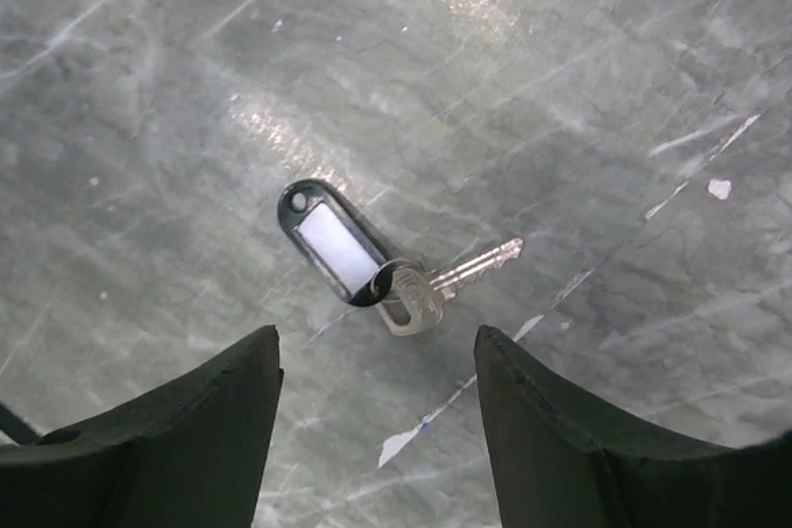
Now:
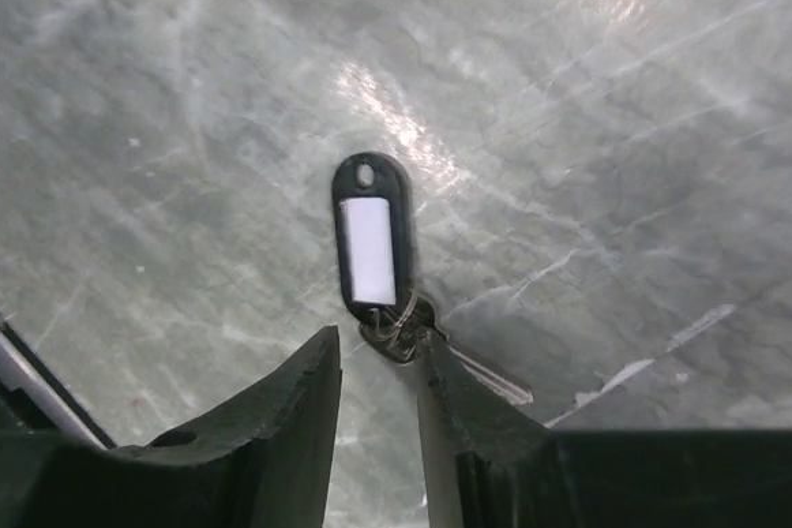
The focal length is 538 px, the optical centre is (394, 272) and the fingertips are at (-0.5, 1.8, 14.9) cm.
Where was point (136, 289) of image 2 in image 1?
[100, 315]
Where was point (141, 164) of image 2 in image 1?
[101, 201]
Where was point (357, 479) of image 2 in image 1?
[321, 455]
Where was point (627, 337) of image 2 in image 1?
[523, 300]
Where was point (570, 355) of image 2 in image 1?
[483, 320]
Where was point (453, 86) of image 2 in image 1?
[374, 121]
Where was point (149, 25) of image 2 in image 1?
[106, 80]
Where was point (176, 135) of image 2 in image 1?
[135, 173]
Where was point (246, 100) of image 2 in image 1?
[200, 139]
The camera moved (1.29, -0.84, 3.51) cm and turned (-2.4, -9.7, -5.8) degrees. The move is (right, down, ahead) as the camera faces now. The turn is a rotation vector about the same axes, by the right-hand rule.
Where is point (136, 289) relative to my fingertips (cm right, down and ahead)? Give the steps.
In image 1: (100, 315)
Lens distortion: small
Without the rotation = (100, 315) rotated by (2.4, 9.7, 5.8) degrees = (208, 267)
Shift in x = 208 - 136 = 72 px
Pixels from centre = 208 - 394 = -186 px
Depth = (focal length × move right - pixels from centre × move ahead) / shift = (538 × 1.29 - (-186) × 3.51) / 72 = (694.02 - (-652.86)) / 72 = 1346.88 / 72 = 18.7 cm
Right of the camera = (x - centre x) × depth / focal length = (136 - 394) × 18.7 / 538 = -9.0 cm
Down from the camera = (y - centre y) × depth / focal length = (289 - 272) × 18.7 / 538 = 0.6 cm
Offset = (right, down, depth) - fingertips = (-9.0, 0.6, 18.7) - (-0.5, 1.8, 14.9) = (-8.5, -1.2, 3.8) cm
Between the fingers? no
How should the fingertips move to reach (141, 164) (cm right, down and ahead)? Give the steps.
In image 1: (101, 201)
Lens distortion: small
Without the rotation = (101, 201) rotated by (2.4, 9.7, 5.8) degrees = (217, 161)
Shift in x = 217 - 141 = 76 px
Pixels from centre = 217 - 394 = -177 px
Depth = (focal length × move right - pixels from centre × move ahead) / shift = (538 × 1.29 - (-177) × 3.51) / 76 = (694.02 - (-621.27)) / 76 = 1315.29 / 76 = 17.3 cm
Right of the camera = (x - centre x) × depth / focal length = (141 - 394) × 17.3 / 538 = -8.1 cm
Down from the camera = (y - centre y) × depth / focal length = (164 - 272) × 17.3 / 538 = -3.5 cm
Offset = (right, down, depth) - fingertips = (-8.1, -3.5, 17.3) - (-0.5, 1.8, 14.9) = (-7.6, -5.3, 2.4) cm
Between the fingers? no
